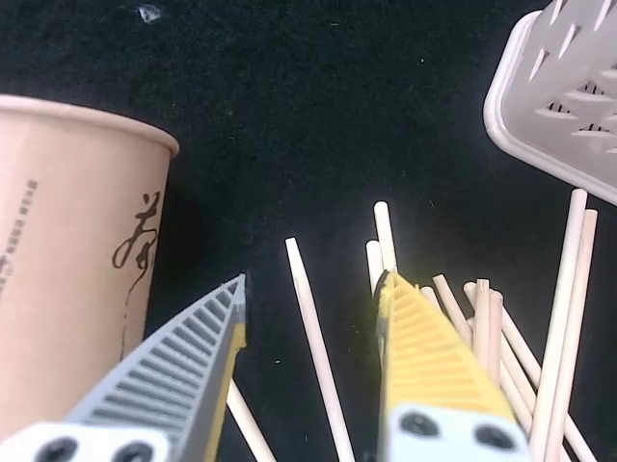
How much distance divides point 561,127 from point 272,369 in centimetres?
14.3

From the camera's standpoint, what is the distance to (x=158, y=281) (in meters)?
0.172

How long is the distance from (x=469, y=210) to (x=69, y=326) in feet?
0.513

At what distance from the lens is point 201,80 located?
187 millimetres

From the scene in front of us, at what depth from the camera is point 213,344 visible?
3.93 inches

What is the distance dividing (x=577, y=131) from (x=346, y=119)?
0.287 feet

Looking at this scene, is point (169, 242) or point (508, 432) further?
point (169, 242)

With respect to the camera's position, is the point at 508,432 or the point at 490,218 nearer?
the point at 508,432

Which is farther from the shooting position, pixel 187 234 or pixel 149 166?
pixel 187 234

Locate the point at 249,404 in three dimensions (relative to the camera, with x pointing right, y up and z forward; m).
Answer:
(-0.018, -0.069, 0.168)

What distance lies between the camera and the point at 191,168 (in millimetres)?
180

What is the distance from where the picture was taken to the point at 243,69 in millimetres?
189

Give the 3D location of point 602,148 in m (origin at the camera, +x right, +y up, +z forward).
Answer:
(0.112, 0.028, 0.162)

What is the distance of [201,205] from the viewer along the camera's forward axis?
0.585 ft

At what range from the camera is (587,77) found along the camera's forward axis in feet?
0.460

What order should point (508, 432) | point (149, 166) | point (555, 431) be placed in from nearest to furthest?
point (508, 432)
point (149, 166)
point (555, 431)

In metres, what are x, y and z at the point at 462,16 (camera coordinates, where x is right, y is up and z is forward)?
(0.076, 0.096, 0.203)

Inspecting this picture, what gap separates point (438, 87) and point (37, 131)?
160mm

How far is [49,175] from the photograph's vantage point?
0.367 ft

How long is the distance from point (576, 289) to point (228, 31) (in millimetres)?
184

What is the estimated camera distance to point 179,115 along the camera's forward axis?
0.183 m

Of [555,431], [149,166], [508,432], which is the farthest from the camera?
[555,431]

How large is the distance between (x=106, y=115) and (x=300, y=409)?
12.5cm
